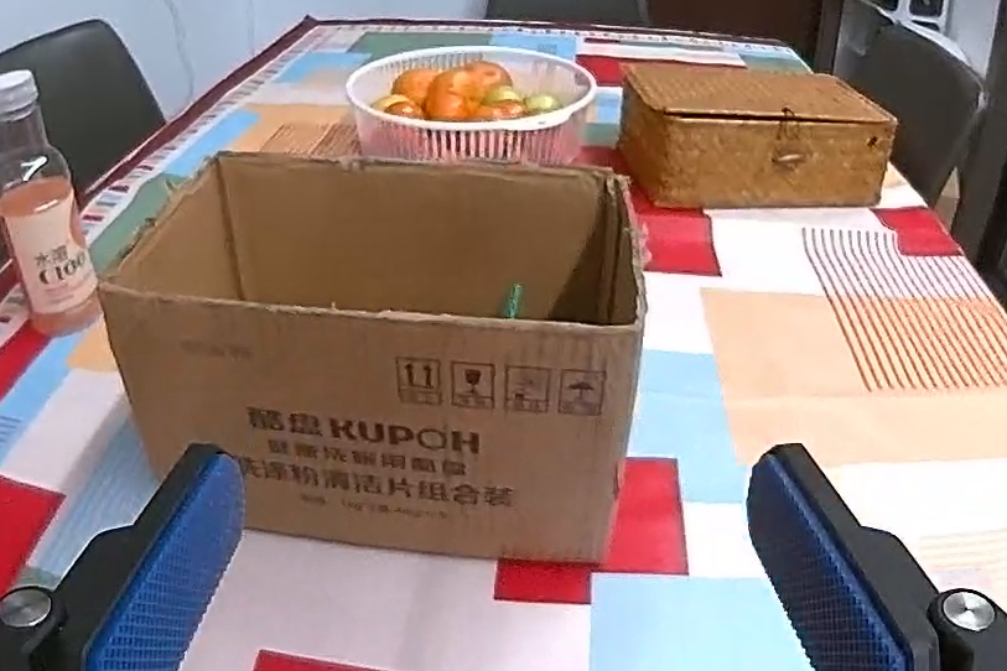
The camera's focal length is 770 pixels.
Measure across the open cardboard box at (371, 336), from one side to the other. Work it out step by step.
Real span ~ 20.2 cm
Edge pixels: (358, 545), (382, 161)
Span in the image = sqrt((382 - 358)**2 + (545 - 161)**2) = 385 px
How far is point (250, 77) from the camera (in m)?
1.04
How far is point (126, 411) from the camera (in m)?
0.44
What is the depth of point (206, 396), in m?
0.31
